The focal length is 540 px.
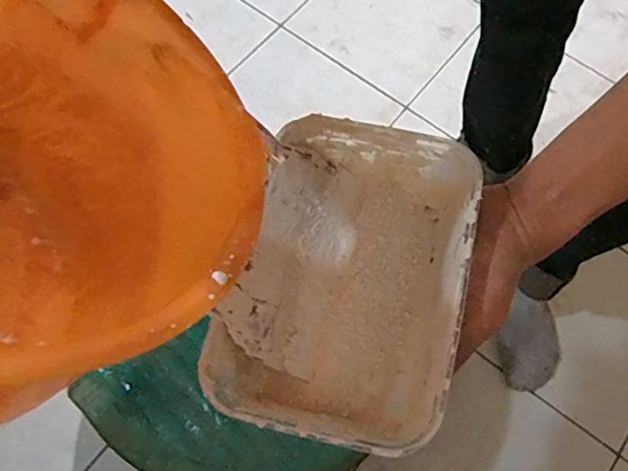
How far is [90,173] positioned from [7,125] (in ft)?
0.108

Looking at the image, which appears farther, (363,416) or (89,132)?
(363,416)

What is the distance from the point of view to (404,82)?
98.7 cm

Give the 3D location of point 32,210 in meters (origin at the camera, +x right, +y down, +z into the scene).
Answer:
(-0.106, -0.009, 0.217)

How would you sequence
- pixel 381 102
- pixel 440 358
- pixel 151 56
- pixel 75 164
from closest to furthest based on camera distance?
1. pixel 151 56
2. pixel 75 164
3. pixel 440 358
4. pixel 381 102

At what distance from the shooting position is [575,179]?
291 mm

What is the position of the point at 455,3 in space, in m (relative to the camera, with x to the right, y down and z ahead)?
(0.274, -0.446, 1.042)

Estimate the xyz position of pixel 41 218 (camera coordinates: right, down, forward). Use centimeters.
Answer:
(-10.3, -0.6, 21.7)

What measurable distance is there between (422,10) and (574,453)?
832mm

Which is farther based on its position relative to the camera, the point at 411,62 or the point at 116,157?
the point at 411,62

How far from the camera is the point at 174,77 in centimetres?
19.0

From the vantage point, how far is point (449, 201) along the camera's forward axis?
1.052ft

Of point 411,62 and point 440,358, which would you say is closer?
point 440,358

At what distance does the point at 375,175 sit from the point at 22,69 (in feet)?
0.624

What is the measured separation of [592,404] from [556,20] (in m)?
0.545

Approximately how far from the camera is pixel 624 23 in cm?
100.7

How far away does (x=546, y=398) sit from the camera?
77.8 centimetres

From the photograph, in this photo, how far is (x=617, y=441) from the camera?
2.403ft

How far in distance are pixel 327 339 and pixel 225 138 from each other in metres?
0.141

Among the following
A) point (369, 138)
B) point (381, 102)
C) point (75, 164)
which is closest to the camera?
point (75, 164)

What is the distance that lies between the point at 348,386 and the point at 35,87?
192mm

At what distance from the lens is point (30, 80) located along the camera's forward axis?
0.663ft

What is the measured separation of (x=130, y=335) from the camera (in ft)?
0.423
